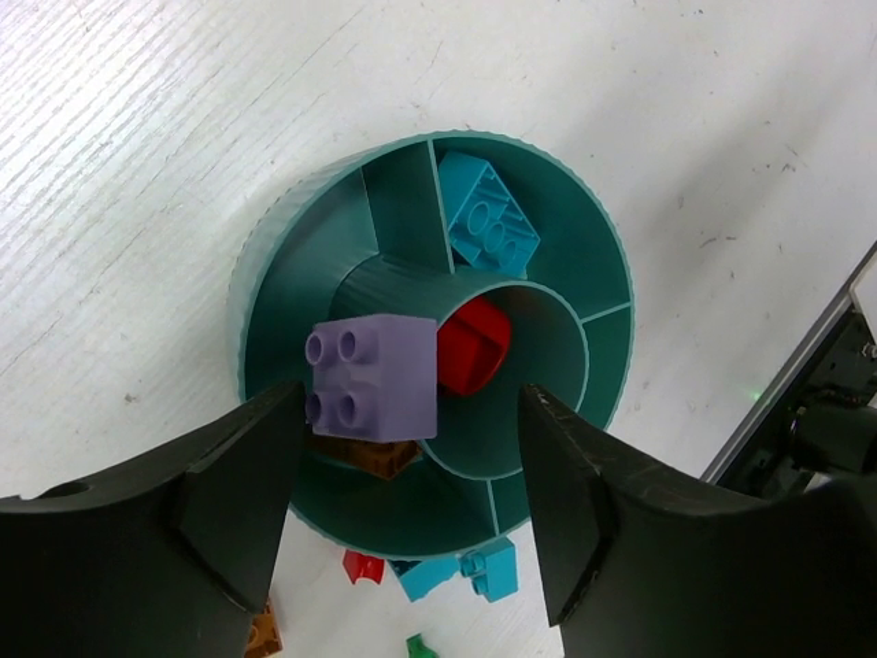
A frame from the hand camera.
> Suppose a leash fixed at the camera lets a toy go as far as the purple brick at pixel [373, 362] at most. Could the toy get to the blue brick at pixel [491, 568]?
No
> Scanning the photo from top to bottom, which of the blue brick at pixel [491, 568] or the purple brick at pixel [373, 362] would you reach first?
The purple brick
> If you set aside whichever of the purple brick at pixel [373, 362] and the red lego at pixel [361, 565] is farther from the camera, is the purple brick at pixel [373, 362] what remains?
Yes
